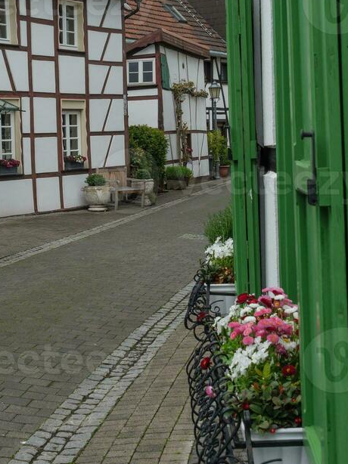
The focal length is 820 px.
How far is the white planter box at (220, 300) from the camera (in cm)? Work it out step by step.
Endpoints: (222, 283), (222, 317)
Actual size: about 24.0 cm
Size in the image = 317 - 283 = 34 px
Depth = focal length * actual size / size in the image = 820 * 24.0 / 34 = 578.8 cm
